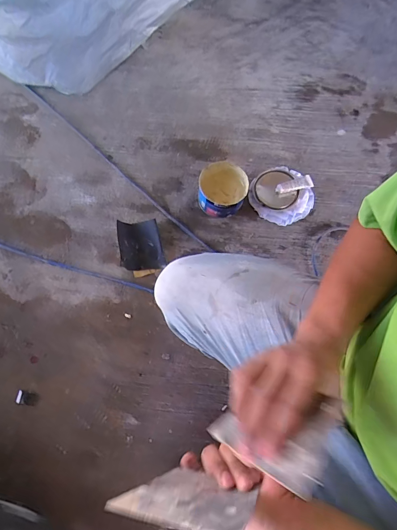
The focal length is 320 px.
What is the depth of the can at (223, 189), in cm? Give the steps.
Edges: (223, 161), (223, 217)
Actual size: about 16.2 cm
Apparent size = 217 - 161 = 56 px
Distance = focal length * actual size / apparent size = 320 * 16.2 / 56 = 92.6 cm
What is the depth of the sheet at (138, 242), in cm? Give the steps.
Edges: (141, 221), (141, 270)
Actual size: about 13.0 cm
Apparent size = 270 - 221 = 49 px
Distance = focal length * actual size / apparent size = 320 * 13.0 / 49 = 84.9 cm
